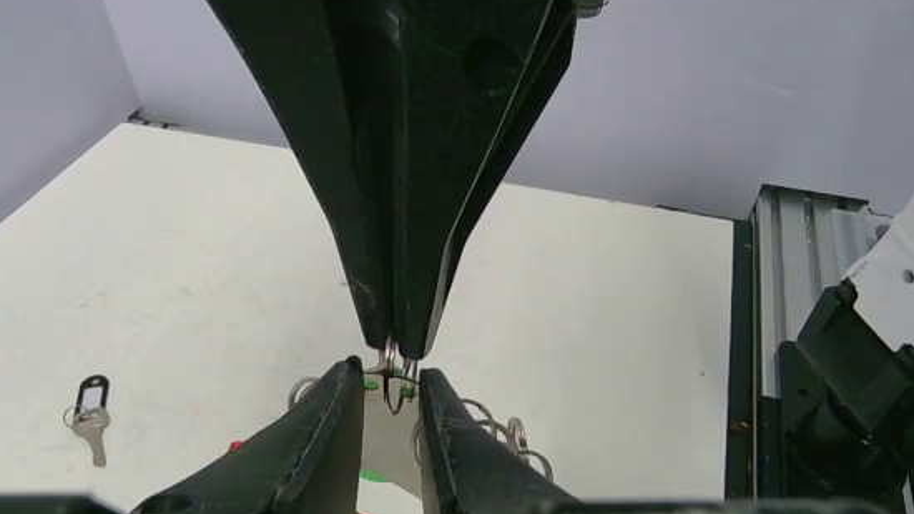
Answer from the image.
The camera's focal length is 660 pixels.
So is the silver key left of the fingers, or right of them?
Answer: Left
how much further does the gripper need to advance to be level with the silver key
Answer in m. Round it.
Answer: 0.15 m
